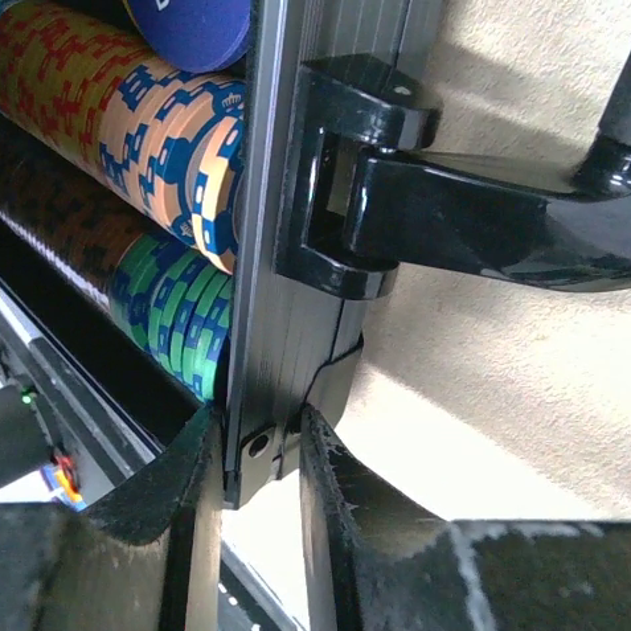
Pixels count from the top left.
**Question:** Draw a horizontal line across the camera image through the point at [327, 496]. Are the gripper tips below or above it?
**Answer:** Above.

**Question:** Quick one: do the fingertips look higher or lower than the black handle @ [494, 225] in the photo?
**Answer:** Lower.

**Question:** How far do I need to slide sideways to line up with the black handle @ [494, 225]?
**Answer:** 3.6 centimeters to the right.

